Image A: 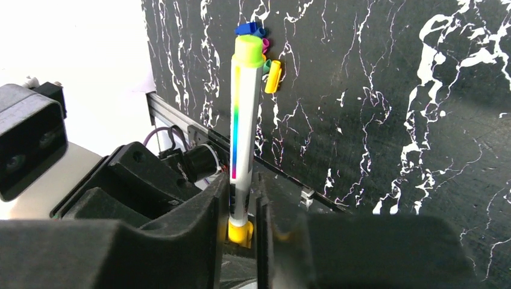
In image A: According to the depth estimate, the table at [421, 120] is 0.222 m from the camera.
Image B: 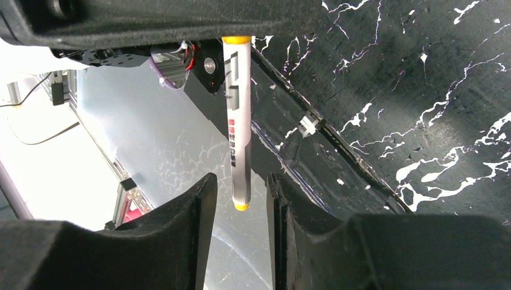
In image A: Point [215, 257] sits 0.105 m from the camera.
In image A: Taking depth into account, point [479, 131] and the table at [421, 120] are 0.040 m apart.
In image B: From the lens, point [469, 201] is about 0.211 m away.
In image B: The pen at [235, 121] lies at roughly 0.117 m from the camera.
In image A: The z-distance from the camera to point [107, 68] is 0.593 m.
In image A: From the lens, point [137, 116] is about 0.693 m away.
